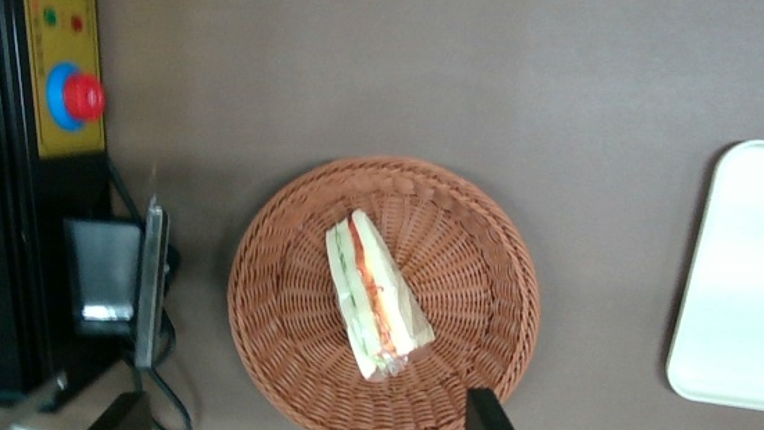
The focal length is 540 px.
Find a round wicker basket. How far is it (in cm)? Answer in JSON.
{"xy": [296, 359], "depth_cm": 56.0}
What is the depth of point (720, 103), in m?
0.498
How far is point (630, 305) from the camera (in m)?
0.544
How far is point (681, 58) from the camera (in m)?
0.493
